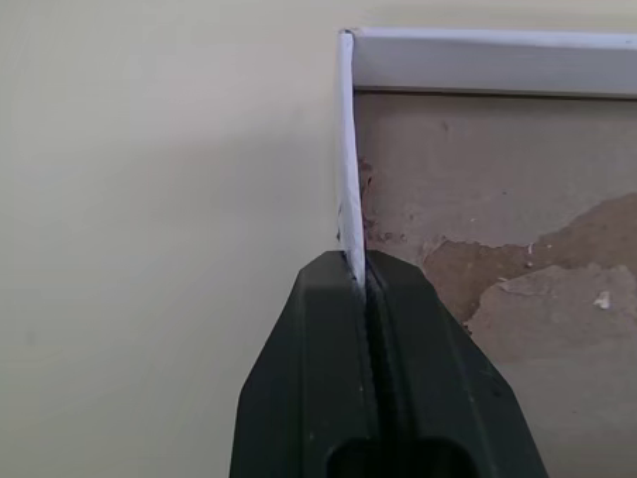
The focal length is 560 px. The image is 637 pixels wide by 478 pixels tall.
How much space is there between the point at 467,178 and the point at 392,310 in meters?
0.057

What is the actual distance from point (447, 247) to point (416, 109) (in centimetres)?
3.1

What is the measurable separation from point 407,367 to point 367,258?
0.025 metres

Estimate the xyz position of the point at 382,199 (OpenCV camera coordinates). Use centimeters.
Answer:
(1.3, -0.8, 11.8)

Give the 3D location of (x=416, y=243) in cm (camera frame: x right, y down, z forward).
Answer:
(2.0, 0.1, 11.7)

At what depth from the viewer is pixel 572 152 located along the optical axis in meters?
0.125

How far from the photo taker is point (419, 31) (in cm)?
10.2

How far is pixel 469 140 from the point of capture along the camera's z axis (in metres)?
0.122

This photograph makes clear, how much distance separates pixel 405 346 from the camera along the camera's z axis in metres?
0.068

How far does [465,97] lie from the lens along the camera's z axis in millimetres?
122

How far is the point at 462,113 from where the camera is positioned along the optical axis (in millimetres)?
122

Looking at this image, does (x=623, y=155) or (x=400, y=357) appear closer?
(x=400, y=357)

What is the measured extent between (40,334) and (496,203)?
0.099 meters

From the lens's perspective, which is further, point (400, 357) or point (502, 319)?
point (502, 319)

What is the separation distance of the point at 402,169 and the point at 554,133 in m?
0.036

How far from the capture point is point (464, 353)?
0.229ft

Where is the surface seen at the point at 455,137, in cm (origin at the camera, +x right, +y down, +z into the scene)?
(3.0, -2.2, 12.2)

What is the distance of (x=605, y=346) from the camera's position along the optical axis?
12.0 centimetres

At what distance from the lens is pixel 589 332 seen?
12.0cm
